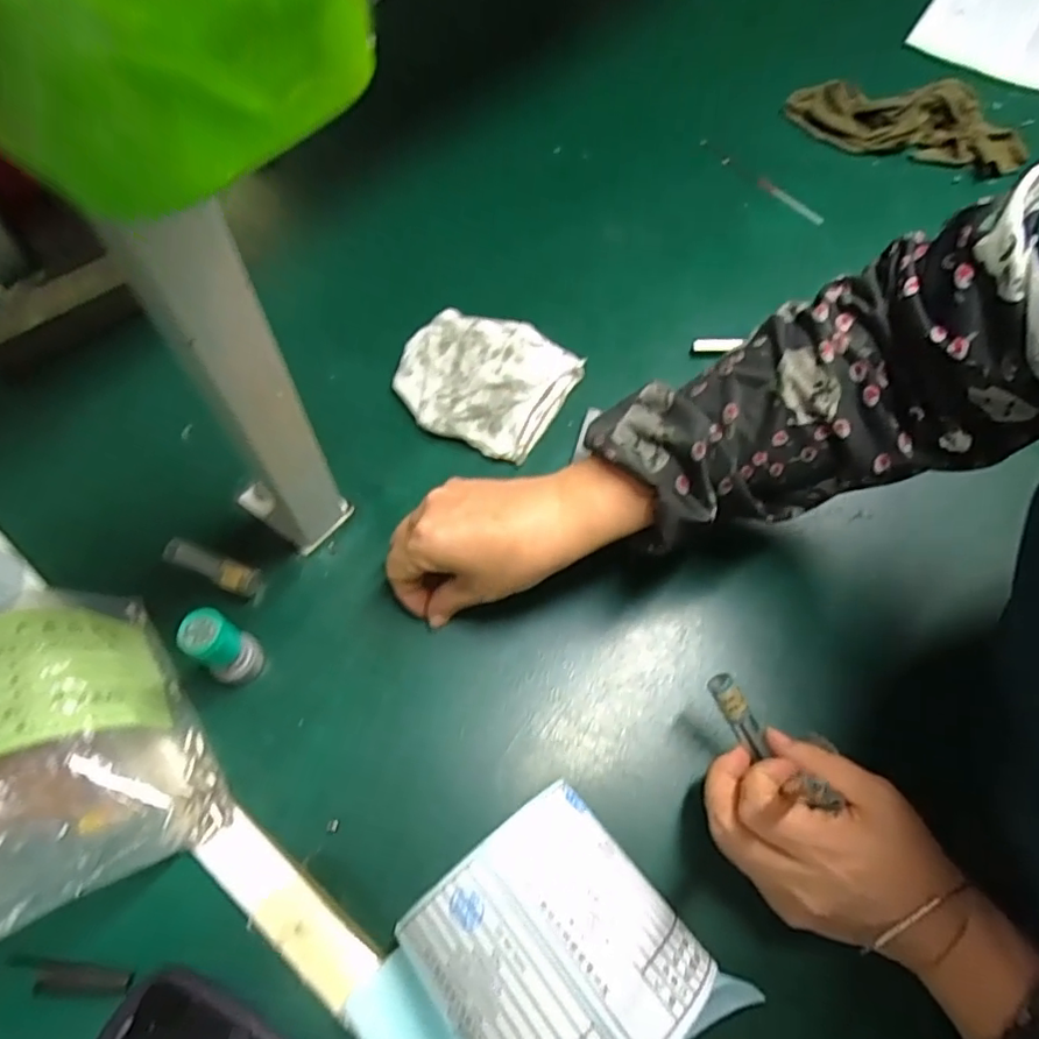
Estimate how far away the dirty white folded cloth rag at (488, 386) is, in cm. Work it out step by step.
Opposite edges: (411, 336), (548, 428)
Real size ≈ 11.2 cm
Apparent size = √((548 - 411)² + (428 - 336)²) = 165 px
Focal length ≈ 660 px
Distance from the camera = focal length · real size / apparent size = 660 · 11.2 / 165 = 44.8 cm
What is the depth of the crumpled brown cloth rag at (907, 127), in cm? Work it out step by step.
Opposite edges: (784, 102), (1026, 147)
Real size ≈ 22.1 cm
Apparent size = √((1026 - 784)² + (147 - 102)²) = 246 px
Distance from the camera = focal length · real size / apparent size = 660 · 22.1 / 246 = 59.3 cm
